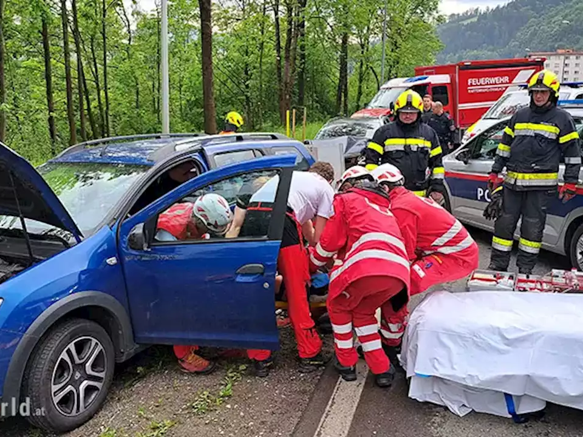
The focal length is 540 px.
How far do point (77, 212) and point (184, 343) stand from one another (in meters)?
1.18

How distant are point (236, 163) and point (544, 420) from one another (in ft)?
8.19

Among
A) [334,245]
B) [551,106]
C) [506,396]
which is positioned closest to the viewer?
[506,396]

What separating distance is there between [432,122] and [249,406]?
7.29 m

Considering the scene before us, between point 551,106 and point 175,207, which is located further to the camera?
point 551,106

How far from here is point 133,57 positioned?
2897 cm

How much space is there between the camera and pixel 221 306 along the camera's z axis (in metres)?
3.61

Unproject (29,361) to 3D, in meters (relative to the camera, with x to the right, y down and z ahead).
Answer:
(-1.48, 0.81, 3.05)

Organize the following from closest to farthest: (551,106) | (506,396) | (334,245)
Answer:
(506,396) < (334,245) < (551,106)

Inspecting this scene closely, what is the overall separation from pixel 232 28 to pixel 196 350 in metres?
24.5

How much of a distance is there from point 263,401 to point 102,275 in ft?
4.29

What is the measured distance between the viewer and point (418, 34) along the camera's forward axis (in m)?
34.0

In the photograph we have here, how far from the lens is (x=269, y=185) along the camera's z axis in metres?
3.79

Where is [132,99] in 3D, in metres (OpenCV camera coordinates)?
(-8.94, -6.68, 30.52)

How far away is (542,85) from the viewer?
16.9 ft

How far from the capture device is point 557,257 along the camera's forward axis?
6.46 metres

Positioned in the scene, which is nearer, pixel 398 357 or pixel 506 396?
pixel 506 396

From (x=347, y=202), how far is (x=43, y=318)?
200 centimetres

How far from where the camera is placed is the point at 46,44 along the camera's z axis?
1812 centimetres

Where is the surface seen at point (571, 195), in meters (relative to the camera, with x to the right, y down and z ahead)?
(2.69, -0.23, 5.26)

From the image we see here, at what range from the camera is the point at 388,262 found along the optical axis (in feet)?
11.1

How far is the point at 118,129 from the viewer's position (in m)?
30.1

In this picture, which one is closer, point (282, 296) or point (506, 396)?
point (506, 396)
